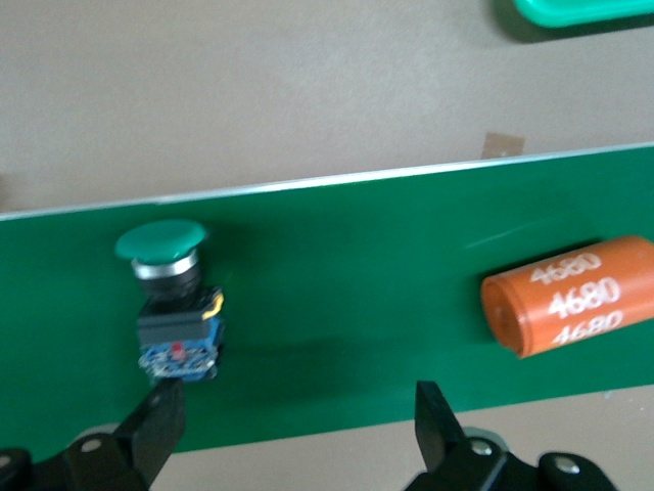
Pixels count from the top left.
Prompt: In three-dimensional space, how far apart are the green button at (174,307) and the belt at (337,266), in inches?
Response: 3.4

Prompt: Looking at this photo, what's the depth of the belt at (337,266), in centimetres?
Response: 21.5

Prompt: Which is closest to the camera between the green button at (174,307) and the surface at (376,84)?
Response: green button at (174,307)

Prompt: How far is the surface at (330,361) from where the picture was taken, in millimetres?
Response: 227

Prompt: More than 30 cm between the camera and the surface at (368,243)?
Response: no

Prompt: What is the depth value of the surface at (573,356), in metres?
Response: 0.237

